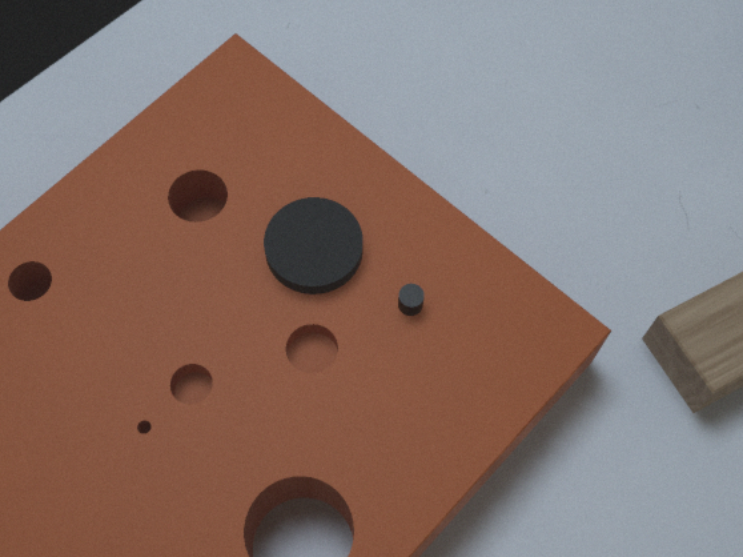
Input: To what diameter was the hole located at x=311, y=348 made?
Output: 0.018 metres
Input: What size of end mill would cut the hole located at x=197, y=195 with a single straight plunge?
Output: 0.022 metres
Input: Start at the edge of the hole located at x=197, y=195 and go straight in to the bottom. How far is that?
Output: 0.021 metres
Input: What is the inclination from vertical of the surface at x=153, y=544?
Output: 90 deg
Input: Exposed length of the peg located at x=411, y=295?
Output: 0.008 metres
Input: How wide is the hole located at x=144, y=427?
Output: 0.005 metres
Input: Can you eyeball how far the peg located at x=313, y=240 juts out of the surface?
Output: 0.007 metres
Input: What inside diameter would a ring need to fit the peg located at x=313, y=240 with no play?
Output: 0.035 metres
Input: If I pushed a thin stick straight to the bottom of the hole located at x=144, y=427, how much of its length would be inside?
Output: 0.007 metres
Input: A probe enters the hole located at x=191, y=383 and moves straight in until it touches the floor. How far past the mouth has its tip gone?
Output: 0.009 metres
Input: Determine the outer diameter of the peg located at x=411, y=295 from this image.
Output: 0.009 metres
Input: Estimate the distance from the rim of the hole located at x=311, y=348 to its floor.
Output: 0.008 metres
